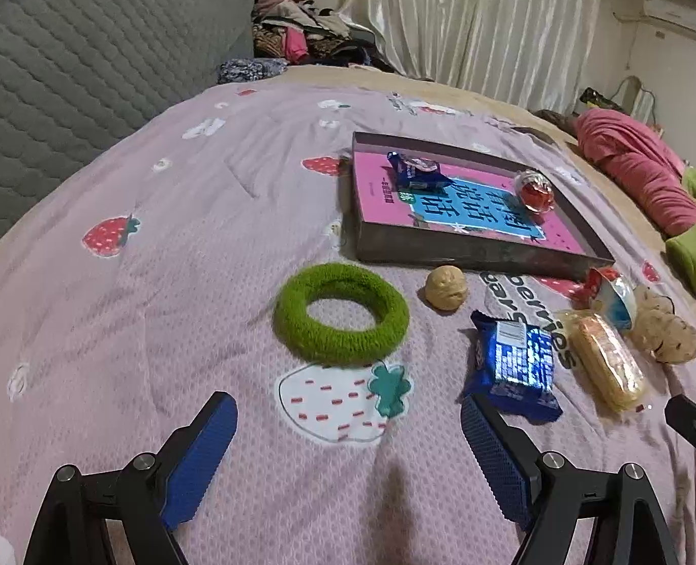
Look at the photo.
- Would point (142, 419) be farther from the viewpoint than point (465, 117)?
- no
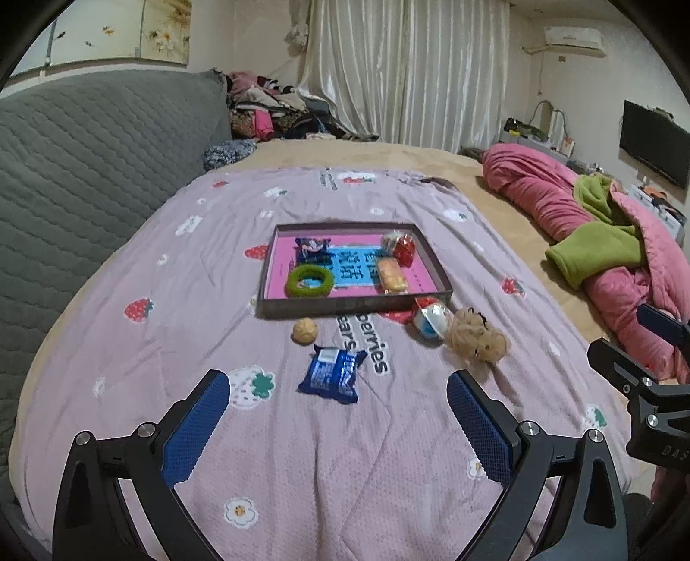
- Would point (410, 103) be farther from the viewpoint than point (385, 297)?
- yes
